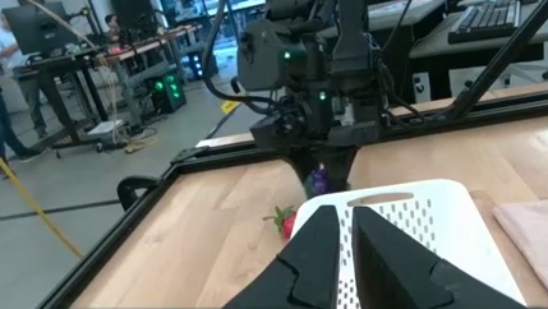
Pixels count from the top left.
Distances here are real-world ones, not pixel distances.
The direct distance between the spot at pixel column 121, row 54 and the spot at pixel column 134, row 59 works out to 0.245 metres.
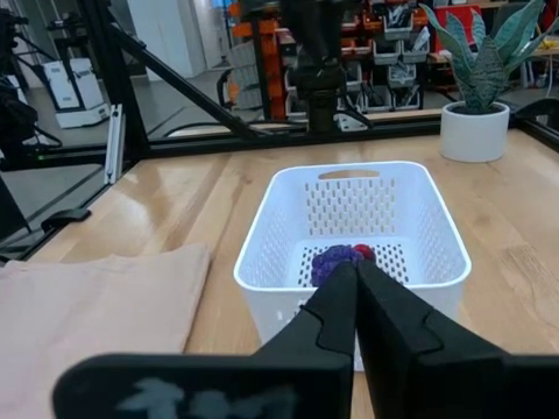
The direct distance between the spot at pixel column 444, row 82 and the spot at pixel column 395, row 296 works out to 3.980 metres.
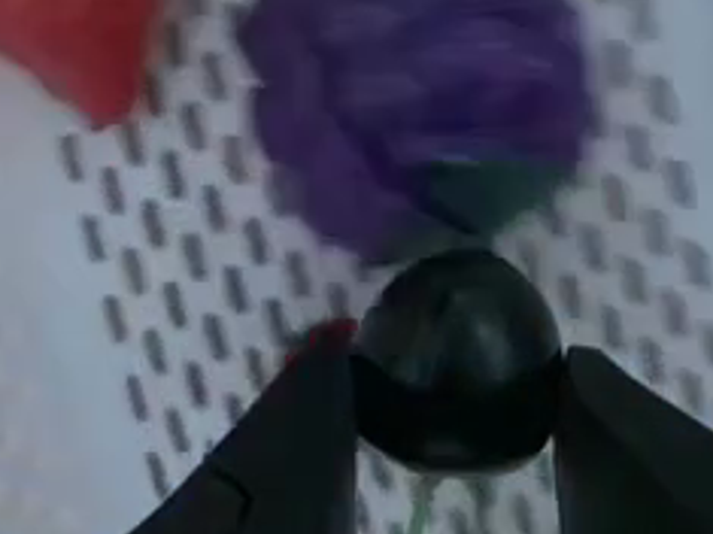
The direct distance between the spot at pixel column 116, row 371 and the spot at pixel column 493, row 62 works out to 0.088 metres.
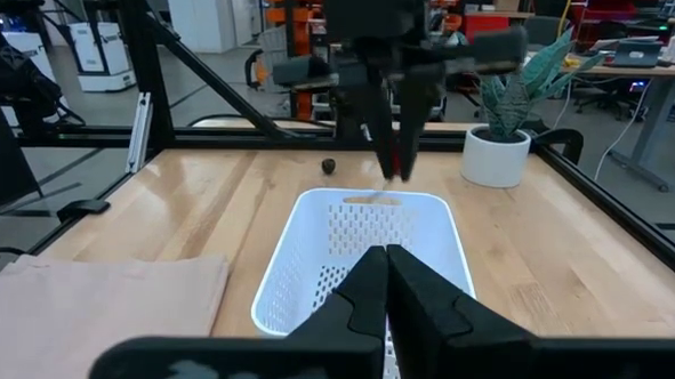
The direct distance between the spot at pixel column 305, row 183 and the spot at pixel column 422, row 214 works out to 0.270 metres.
